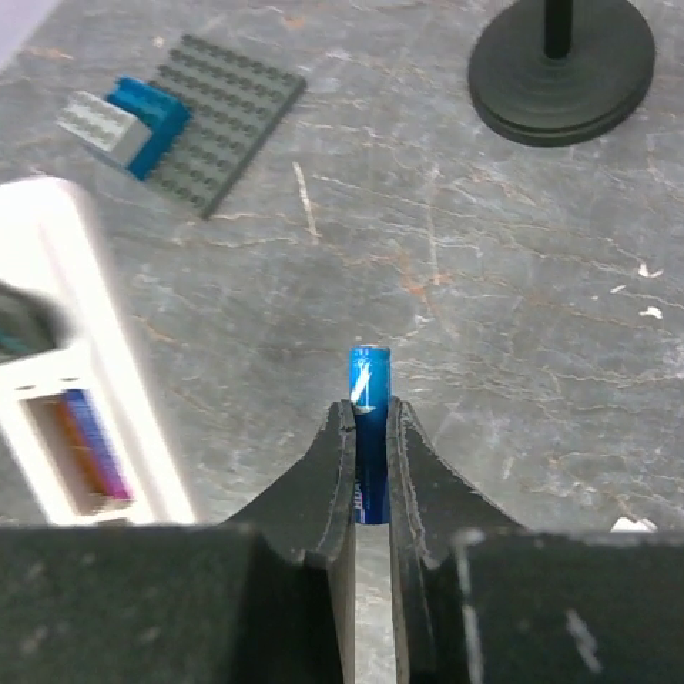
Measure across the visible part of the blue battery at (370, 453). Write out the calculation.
Real span ≈ 4.1 cm
Edges: (370, 346), (370, 523)
Apparent span = 523 − 346 = 177 px
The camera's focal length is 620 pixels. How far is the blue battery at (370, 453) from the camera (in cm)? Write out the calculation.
Depth = focal length × real span / apparent span = 620 × 4.1 / 177 = 14.4 cm
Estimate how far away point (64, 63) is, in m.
0.543
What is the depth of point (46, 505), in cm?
20.1
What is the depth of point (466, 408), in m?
0.343
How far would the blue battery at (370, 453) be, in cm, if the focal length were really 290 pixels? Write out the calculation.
Depth = focal length × real span / apparent span = 290 × 4.1 / 177 = 6.7 cm
